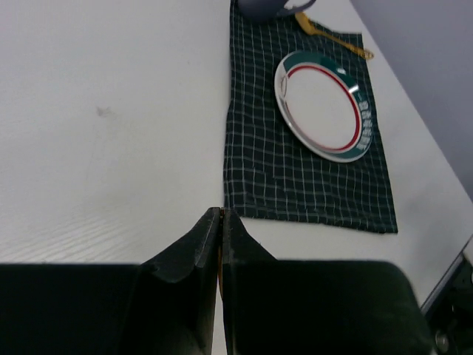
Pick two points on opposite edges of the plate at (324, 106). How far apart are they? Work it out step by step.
Real size ≈ 20.1 cm
Opposite edges: (280, 63), (367, 149)
Size in the image = √((367 - 280)² + (149 - 63)²) = 122 px
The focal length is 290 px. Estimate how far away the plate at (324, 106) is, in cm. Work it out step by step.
Distance from the camera = focal length × real size / size in the image = 290 × 20.1 / 122 = 47.8 cm
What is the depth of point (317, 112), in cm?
46.9
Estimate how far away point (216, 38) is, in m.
0.430
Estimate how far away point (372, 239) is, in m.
0.442
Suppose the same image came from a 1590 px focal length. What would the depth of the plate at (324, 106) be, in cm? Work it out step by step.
Distance from the camera = focal length × real size / size in the image = 1590 × 20.1 / 122 = 262.0 cm
